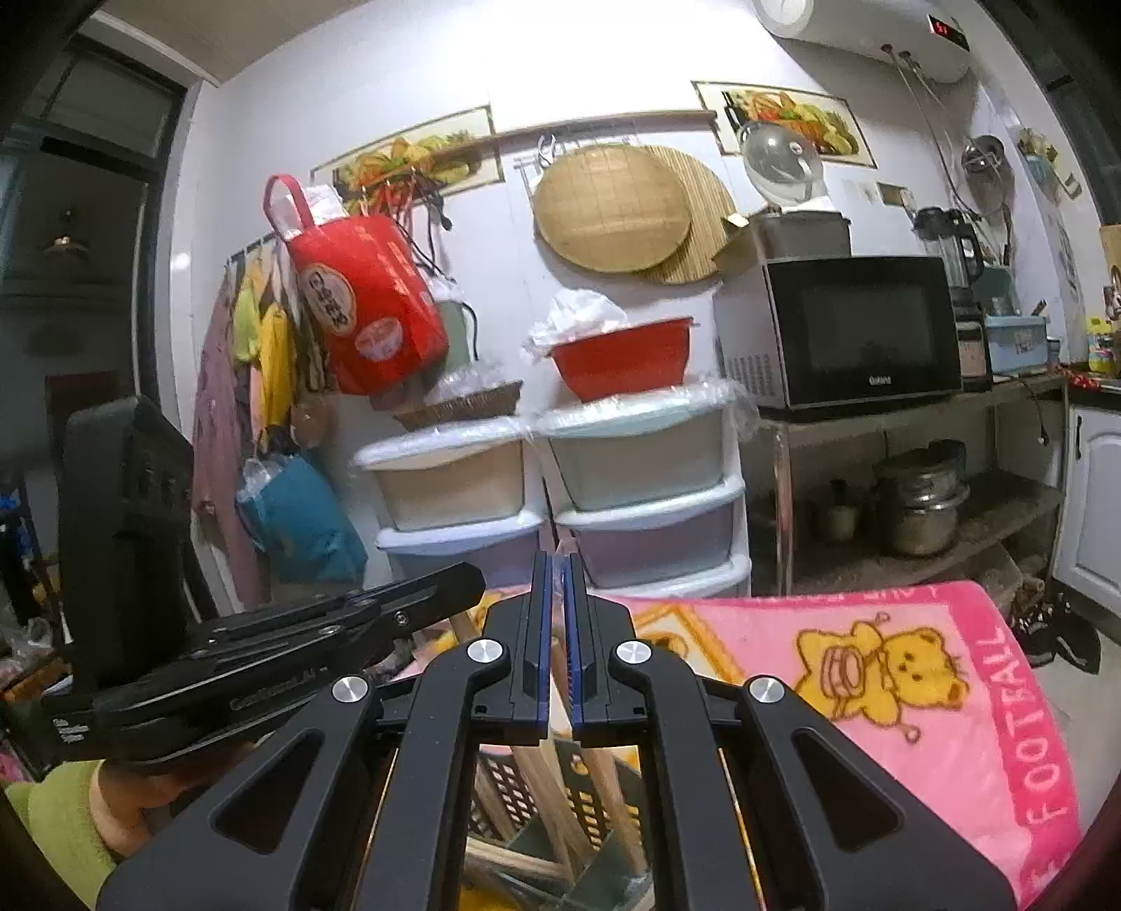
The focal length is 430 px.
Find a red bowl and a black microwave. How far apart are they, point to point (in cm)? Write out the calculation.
Red bowl: pixel (636, 359), depth ~ 70.7 cm
Black microwave: pixel (846, 333), depth ~ 59.0 cm
Gap in the image plane ~ 36.3 cm
Depth gap = 70.7 - 59.0 = 11.7 cm
Distance = sqrt(gap in the image plane**2 + depth gap**2) = sqrt(36.3**2 + 11.7**2) = 38.1 cm
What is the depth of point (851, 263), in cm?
55.6
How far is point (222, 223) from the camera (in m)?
1.00
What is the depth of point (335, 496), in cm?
108.9
